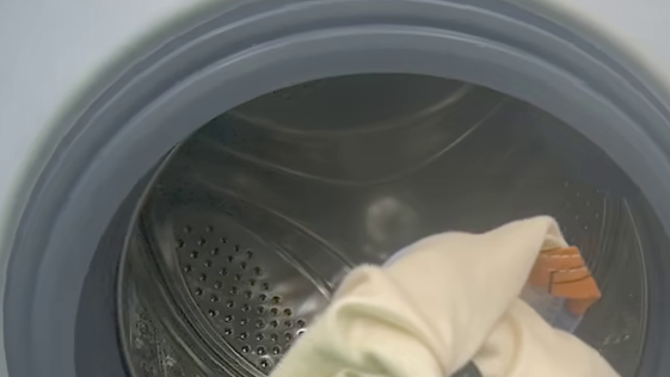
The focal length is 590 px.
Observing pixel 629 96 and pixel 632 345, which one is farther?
pixel 632 345

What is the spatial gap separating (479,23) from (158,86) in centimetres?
11.5

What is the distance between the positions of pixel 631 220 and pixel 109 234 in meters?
0.228

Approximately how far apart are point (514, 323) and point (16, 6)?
0.199 metres

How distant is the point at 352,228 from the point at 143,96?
14.34 inches

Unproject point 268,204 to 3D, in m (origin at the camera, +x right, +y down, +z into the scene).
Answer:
(-0.063, 0.017, 0.582)

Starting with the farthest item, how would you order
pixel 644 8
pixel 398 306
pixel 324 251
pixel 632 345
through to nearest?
1. pixel 324 251
2. pixel 632 345
3. pixel 644 8
4. pixel 398 306

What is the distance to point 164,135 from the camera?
0.227m

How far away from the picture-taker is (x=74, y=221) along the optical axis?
23.7 centimetres

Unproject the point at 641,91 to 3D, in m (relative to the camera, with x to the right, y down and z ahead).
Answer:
(0.116, -0.038, 0.213)

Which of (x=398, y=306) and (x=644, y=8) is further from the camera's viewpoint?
(x=644, y=8)

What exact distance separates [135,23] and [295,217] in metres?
0.378

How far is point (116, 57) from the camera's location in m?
0.222

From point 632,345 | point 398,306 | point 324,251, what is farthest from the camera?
point 324,251

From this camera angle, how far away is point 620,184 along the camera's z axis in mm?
243

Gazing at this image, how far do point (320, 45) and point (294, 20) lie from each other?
12mm

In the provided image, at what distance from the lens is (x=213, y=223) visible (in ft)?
1.945

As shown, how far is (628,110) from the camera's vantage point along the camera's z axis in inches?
8.38

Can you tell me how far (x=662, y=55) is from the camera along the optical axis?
210 mm

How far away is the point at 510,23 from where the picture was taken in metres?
0.209

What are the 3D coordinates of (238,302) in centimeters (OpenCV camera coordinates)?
(-9.8, 11.7, 61.3)

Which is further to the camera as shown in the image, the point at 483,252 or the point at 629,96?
the point at 629,96

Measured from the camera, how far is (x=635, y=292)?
27.3 cm
